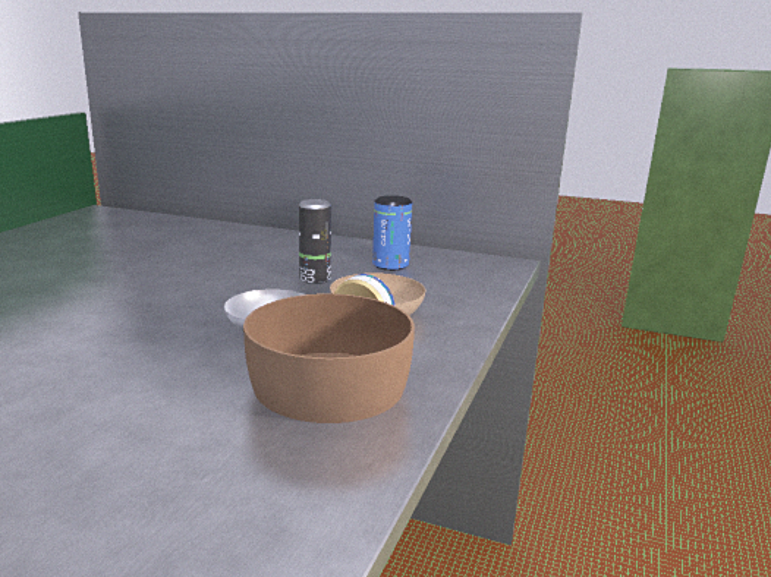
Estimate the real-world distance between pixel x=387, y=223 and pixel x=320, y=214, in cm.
14 cm
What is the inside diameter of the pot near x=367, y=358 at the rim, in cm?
19 cm
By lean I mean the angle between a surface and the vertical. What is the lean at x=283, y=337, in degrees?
8 degrees
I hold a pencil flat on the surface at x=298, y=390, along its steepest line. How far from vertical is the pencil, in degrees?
5 degrees
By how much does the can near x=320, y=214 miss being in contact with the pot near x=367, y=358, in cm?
26 cm
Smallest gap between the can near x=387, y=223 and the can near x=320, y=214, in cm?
10 cm
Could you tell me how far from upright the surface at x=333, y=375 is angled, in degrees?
1 degree
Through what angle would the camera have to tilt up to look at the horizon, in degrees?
20 degrees
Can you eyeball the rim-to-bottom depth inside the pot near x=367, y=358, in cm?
8 cm
